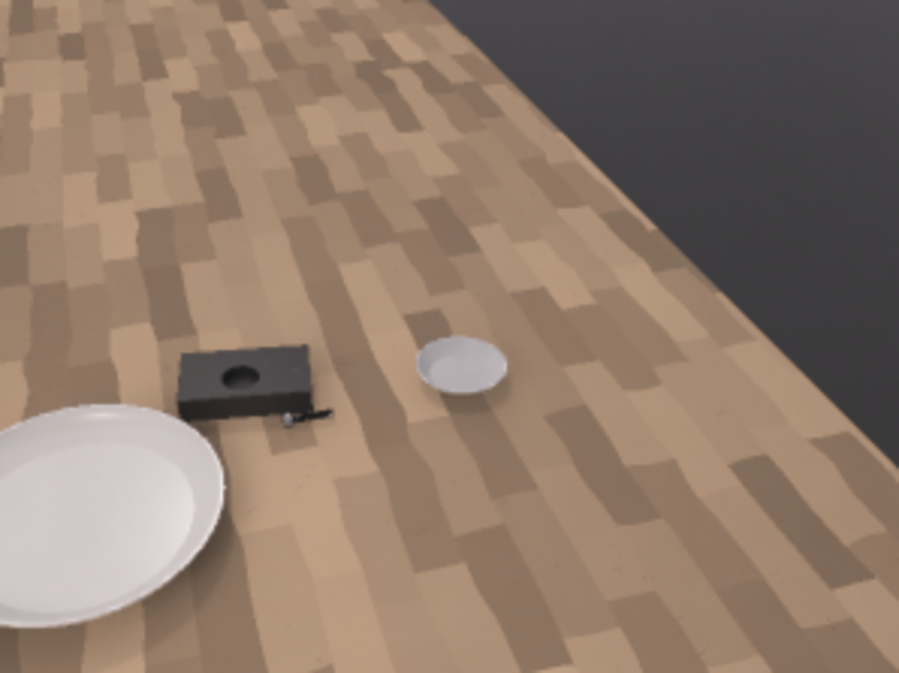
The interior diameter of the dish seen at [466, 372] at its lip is 4.8 cm.
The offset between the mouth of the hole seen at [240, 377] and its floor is 0.7 cm.
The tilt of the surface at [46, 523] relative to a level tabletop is 0°.
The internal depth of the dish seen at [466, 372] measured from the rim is 0.7 cm.
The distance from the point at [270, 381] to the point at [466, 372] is 11.0 cm.
